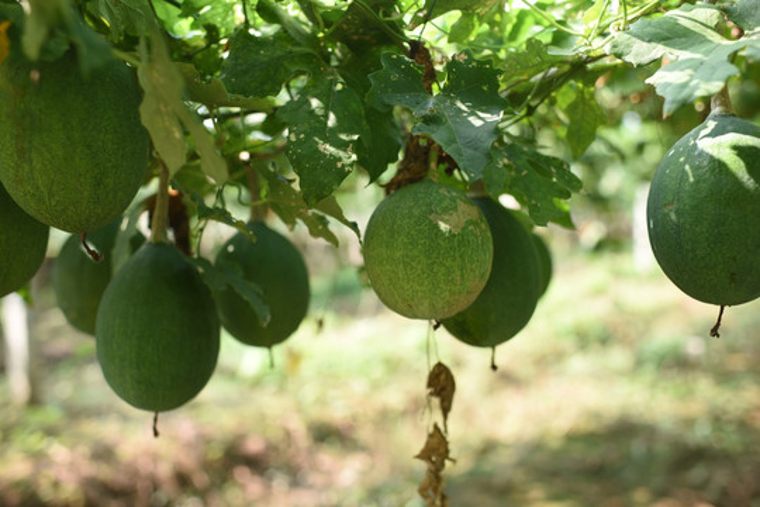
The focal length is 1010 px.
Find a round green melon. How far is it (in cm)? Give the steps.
Location: (156, 330)
Edge pixels: (156, 242), (156, 411)
Size in pixels = 411 − 242 = 169 px
Actual size ≈ 12.9 cm
Depth = focal length × actual size ÷ size in pixels = 1010 × 12.9 ÷ 169 = 77.1 cm
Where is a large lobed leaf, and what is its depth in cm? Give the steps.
Location: (172, 113)
Edge pixels: (141, 41), (220, 183)
Size in pixels = √((220 − 141)² + (183 − 41)²) = 162 px
Actual size ≈ 9.5 cm
Depth = focal length × actual size ÷ size in pixels = 1010 × 9.5 ÷ 162 = 59.2 cm
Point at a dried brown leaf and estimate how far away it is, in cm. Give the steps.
Location: (442, 389)
Edge pixels: (438, 362), (448, 431)
Size in pixels = √((448 − 438)² + (431 − 362)²) = 70 px
Actual size ≈ 5.6 cm
Depth = focal length × actual size ÷ size in pixels = 1010 × 5.6 ÷ 70 = 80.8 cm
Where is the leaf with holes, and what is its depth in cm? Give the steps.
Location: (448, 107)
Edge pixels: (383, 66), (497, 137)
Size in pixels = √((497 − 383)² + (137 − 66)²) = 134 px
Actual size ≈ 9.1 cm
Depth = focal length × actual size ÷ size in pixels = 1010 × 9.1 ÷ 134 = 68.6 cm
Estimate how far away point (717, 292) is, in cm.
68.6
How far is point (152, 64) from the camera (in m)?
0.586
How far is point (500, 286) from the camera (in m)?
0.789
